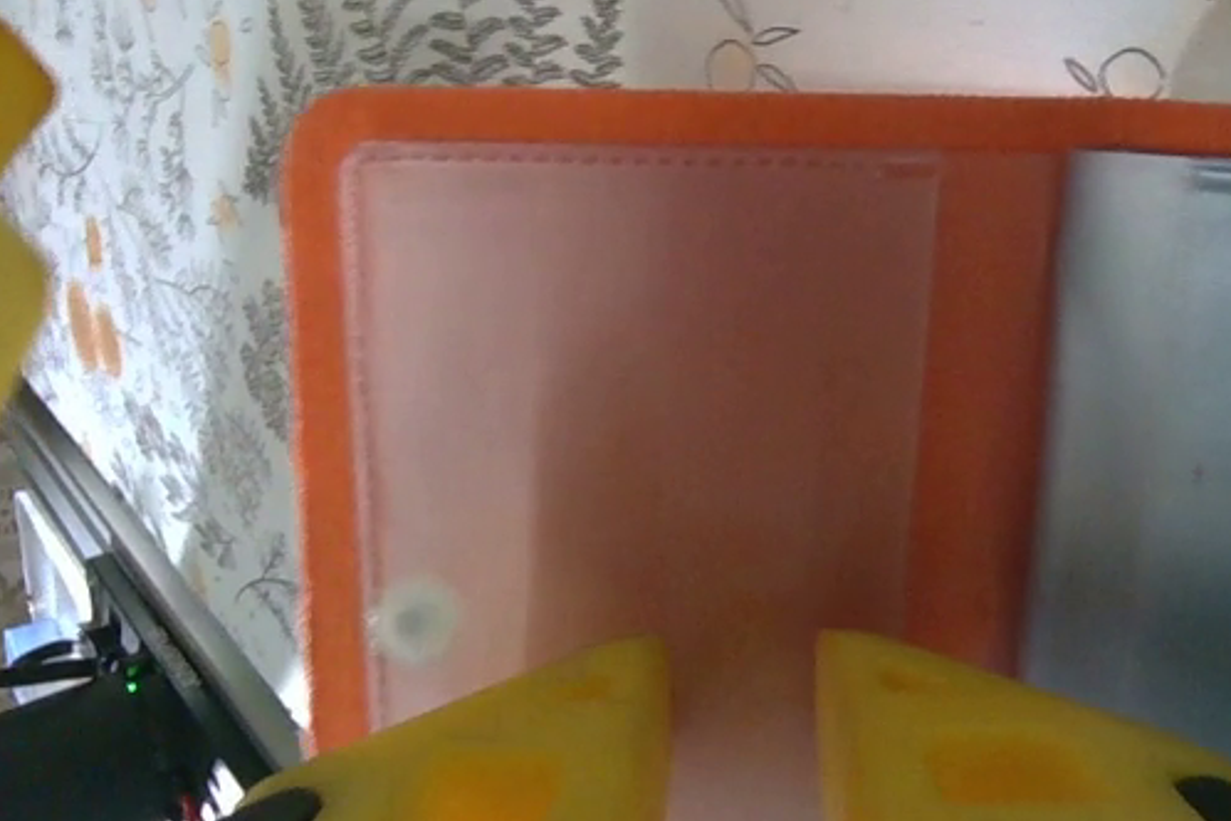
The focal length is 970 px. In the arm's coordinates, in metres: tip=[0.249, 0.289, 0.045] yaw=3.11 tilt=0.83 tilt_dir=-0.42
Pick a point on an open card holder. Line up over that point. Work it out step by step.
Open card holder: at (653, 387)
Going straight down, the gripper lands at: (743, 678)
Offset right in the image ≈ -0.005 m
Offset up in the image ≈ 0.029 m
Image right, in the arm's axes = (cos(yaw), sin(yaw)) = (cos(3.11), sin(3.11)) = (-1.000, 0.032)
Image up, in the arm's axes = (-sin(yaw), cos(yaw)) = (-0.032, -1.000)
Move = offset right * image right + offset up * image up = -0.005 * (-1.000, 0.032) + 0.029 * (-0.032, -1.000) = (0.004, -0.029) m
Goal = tip + move = (0.249, 0.289) + (0.004, -0.029) = (0.253, 0.260) m
Length of the move = sqrt(0.004^2 + (-0.029)^2) = 0.029 m
Lined up already (within 0.02 m)? 0.029 >= 0.02, so no
